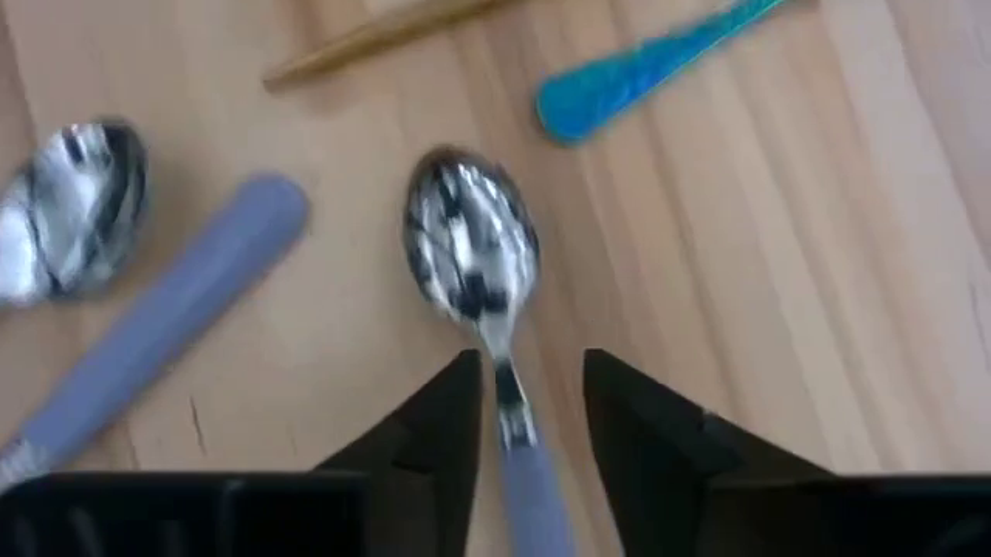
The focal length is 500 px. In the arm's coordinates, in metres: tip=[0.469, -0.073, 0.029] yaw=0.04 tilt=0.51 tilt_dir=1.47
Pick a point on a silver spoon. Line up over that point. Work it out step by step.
Silver spoon: pixel (78, 192)
Going straight down, the gripper lands at: (520, 363)
Gap right in the picture ≈ -0.107 m
Gap up in the picture ≈ 0.039 m
Picture right, in the arm's axes = (cos(yaw), sin(yaw)) = (cos(0.04), sin(0.04)) = (0.999, 0.040)
Picture up, in the arm's axes = (-sin(yaw), cos(yaw)) = (-0.040, 0.999)
Move = gap right * picture right + gap up * picture up = -0.107 * (0.999, 0.040) + 0.039 * (-0.040, 0.999) = (-0.108, 0.035) m
Target = tip + move = (0.469, -0.073) + (-0.108, 0.035) = (0.361, -0.038) m
Distance to move = sqrt((-0.108)^2 + 0.035^2) = 0.114 m
Lined up already (within 0.02 m)? 0.114 >= 0.02, so no
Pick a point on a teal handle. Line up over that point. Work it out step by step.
Teal handle: pixel (586, 95)
Going straight down, the gripper lands at: (520, 363)
Gap right in the picture ≈ 0.019 m
Gap up in the picture ≈ 0.078 m
Picture right, in the arm's axes = (cos(yaw), sin(yaw)) = (cos(0.04), sin(0.04)) = (0.999, 0.040)
Picture up, in the arm's axes = (-sin(yaw), cos(yaw)) = (-0.040, 0.999)
Move = gap right * picture right + gap up * picture up = 0.019 * (0.999, 0.040) + 0.078 * (-0.040, 0.999) = (0.016, 0.079) m
Target = tip + move = (0.469, -0.073) + (0.016, 0.079) = (0.485, 0.006) m
Distance to move = sqrt(0.016^2 + 0.079^2) = 0.081 m
Lined up already (within 0.02 m)? 0.081 >= 0.02, so no
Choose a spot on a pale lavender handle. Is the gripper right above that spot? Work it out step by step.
Pale lavender handle: pixel (253, 231)
Going straight down, the gripper lands at: (520, 363)
Gap right in the picture ≈ -0.073 m
Gap up in the picture ≈ 0.035 m
Picture right, in the arm's axes = (cos(yaw), sin(yaw)) = (cos(0.04), sin(0.04)) = (0.999, 0.040)
Picture up, in the arm's axes = (-sin(yaw), cos(yaw)) = (-0.040, 0.999)
Move = gap right * picture right + gap up * picture up = -0.073 * (0.999, 0.040) + 0.035 * (-0.040, 0.999) = (-0.074, 0.032) m
Target = tip + move = (0.469, -0.073) + (-0.074, 0.032) = (0.395, -0.041) m
Distance to move = sqrt((-0.074)^2 + 0.032^2) = 0.081 m
Lined up (within 0.02 m)? 0.081 >= 0.02, so no
